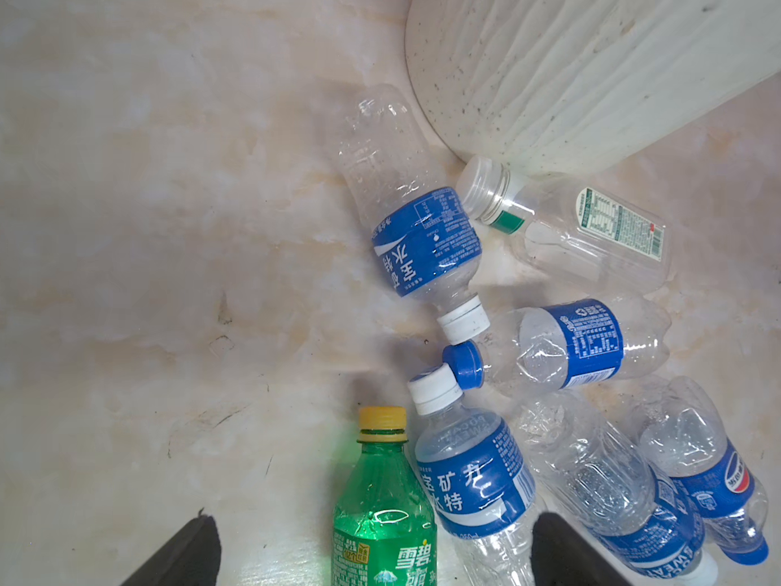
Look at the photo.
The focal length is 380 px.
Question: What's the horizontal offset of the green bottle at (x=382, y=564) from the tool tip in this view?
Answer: Right 0.7 cm.

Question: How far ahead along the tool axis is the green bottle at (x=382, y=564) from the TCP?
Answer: 6.2 cm.

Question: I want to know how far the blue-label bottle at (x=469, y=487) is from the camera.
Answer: 21.3 cm.

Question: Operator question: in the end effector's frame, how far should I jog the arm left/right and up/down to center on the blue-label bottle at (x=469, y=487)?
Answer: Right 5.7 cm and down 8.5 cm.

